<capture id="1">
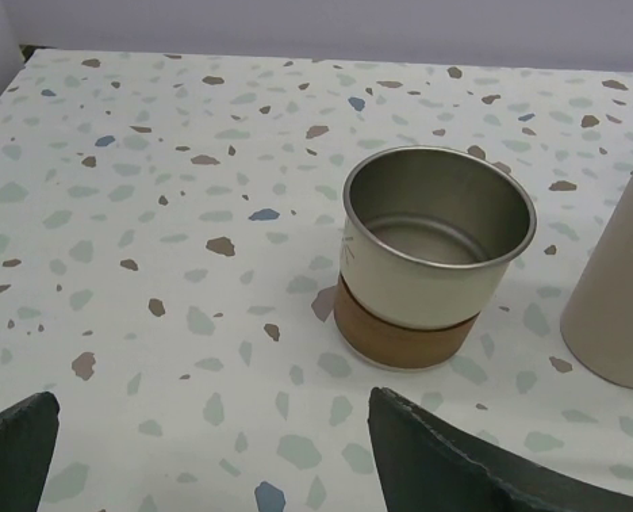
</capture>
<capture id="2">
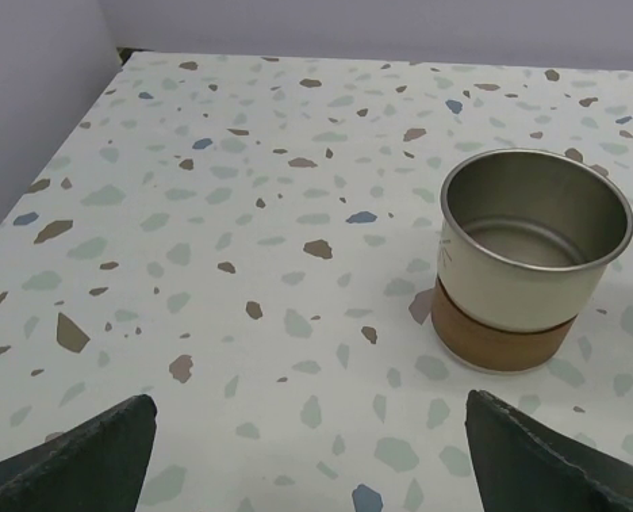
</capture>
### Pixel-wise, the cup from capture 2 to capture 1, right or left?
left

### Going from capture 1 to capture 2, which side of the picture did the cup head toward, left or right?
right

